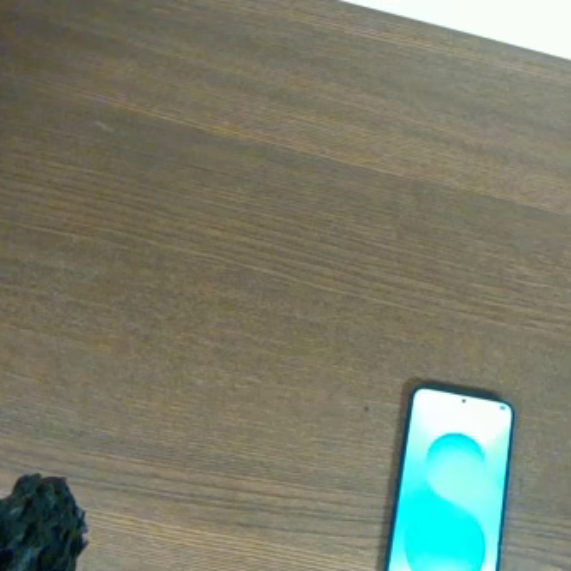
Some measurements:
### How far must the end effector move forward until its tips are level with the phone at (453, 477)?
Around 22.2 cm

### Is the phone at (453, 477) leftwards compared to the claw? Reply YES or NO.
NO

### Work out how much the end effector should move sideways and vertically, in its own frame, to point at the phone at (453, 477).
7.4 cm right and 20.0 cm down

